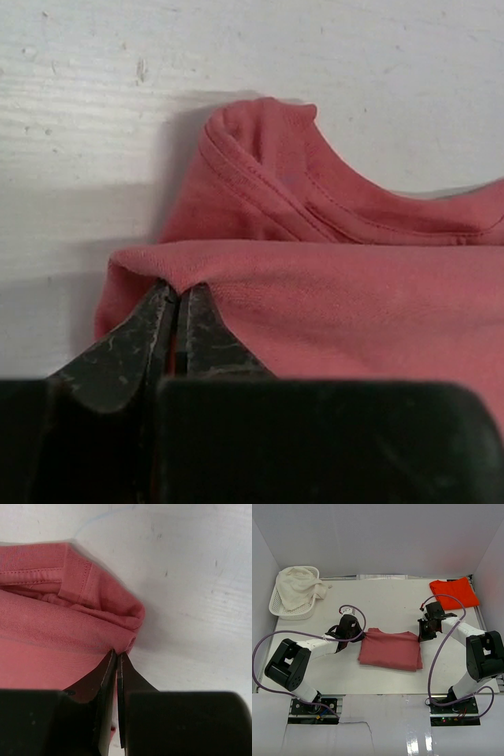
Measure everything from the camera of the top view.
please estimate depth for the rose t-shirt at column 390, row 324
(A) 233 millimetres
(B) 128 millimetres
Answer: A
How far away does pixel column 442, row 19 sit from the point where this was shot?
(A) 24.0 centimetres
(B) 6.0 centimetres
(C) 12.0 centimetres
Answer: A
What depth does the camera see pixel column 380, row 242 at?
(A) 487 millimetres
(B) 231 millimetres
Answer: B
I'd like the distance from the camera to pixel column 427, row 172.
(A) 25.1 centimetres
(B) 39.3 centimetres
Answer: A
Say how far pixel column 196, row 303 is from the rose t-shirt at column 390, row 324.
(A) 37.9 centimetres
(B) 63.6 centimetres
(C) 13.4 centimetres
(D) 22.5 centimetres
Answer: C
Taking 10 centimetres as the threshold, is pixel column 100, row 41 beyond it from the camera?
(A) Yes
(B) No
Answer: A
